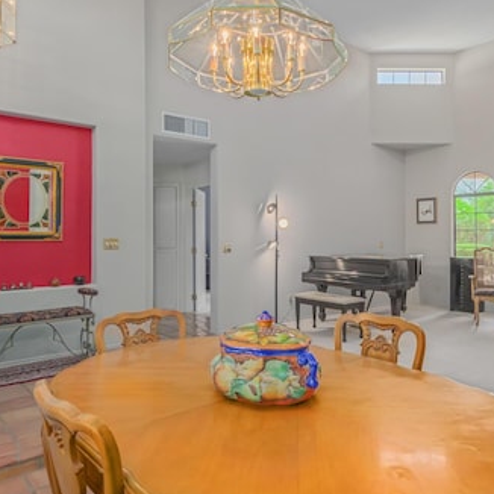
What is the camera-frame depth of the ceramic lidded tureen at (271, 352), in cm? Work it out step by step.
Opposite edges: (210, 364), (319, 364)
Actual span parallel to the image plane ≈ 33.5 cm
Apparent span = 319 - 210 = 109 px
Focal length ≈ 480 px
Distance from the camera = focal length * actual span / apparent span = 480 * 33.5 / 109 = 147.5 cm
